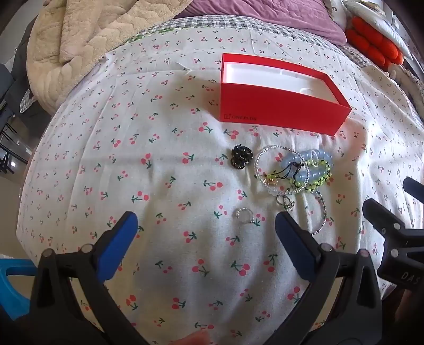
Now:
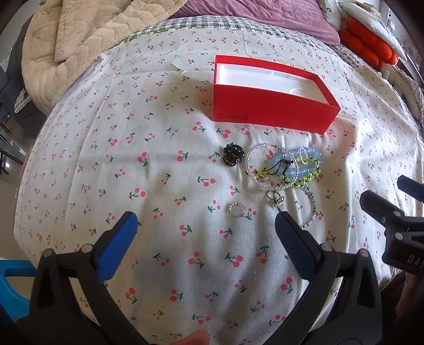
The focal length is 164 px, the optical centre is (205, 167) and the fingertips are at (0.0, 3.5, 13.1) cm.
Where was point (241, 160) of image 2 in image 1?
[249, 162]
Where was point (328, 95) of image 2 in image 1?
[338, 95]
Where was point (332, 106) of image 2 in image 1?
[342, 106]
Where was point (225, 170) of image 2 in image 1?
[232, 173]
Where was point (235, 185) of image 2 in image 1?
[243, 189]
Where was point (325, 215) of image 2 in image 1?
[336, 221]
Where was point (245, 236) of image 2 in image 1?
[252, 243]
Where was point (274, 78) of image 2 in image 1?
[282, 77]
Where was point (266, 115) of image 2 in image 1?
[275, 116]
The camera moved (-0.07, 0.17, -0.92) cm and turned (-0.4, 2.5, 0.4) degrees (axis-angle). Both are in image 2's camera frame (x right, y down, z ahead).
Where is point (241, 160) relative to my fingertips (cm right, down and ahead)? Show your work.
In image 1: (249, 162)
Lens distortion: small
Without the rotation = (249, 162) rotated by (0.4, -2.5, -0.4) degrees = (241, 161)
Parallax in y = 161 − 160 = 1 px, too small to triangulate
Depth by eye ≈ 18.4 cm
Right of the camera = (x − centre x) × depth / focal length = (241 − 205) × 18.4 / 164 = 4.0 cm
Down from the camera = (y − centre y) × depth / focal length = (160 − 167) × 18.4 / 164 = -0.8 cm
Offset = (right, down, depth) − fingertips = (4.0, -0.8, 18.4) − (0.0, 3.5, 13.1) = (4.0, -4.3, 5.3) cm
Between the fingers? no
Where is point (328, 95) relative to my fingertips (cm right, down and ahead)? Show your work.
In image 1: (338, 95)
Lens distortion: too large to triangulate
Depth by eye ≈ 17.5 cm
Right of the camera ≈ 18.6 cm
Down from the camera ≈ -10.7 cm
Offset = (right, down, depth) − fingertips = (18.6, -10.7, 17.5) − (0.0, 3.5, 13.1) = (18.6, -14.2, 4.4) cm
Between the fingers? no
